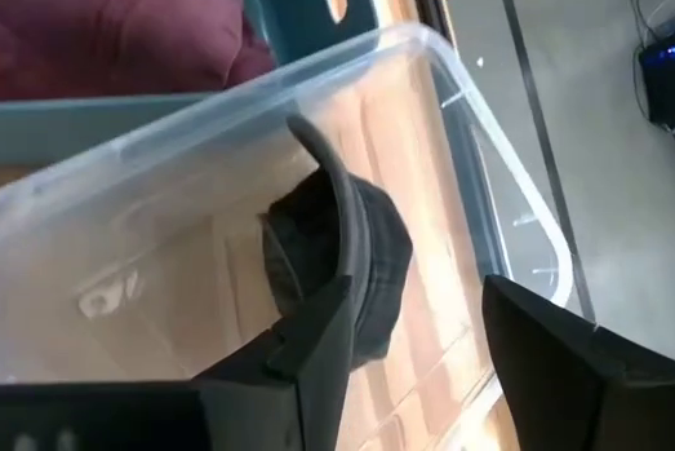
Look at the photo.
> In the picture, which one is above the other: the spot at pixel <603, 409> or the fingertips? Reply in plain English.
In the picture, the fingertips are above the spot at pixel <603, 409>.
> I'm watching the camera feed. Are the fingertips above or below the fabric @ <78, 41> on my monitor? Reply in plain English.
In the image, the fingertips are below the fabric @ <78, 41>.
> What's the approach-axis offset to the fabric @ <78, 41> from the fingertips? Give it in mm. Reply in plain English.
Looks like 113 millimetres.
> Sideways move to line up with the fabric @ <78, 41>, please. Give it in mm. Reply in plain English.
Close to 154 millimetres to the left.
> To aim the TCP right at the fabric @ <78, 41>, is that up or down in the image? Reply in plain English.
Up, as the camera sees it.
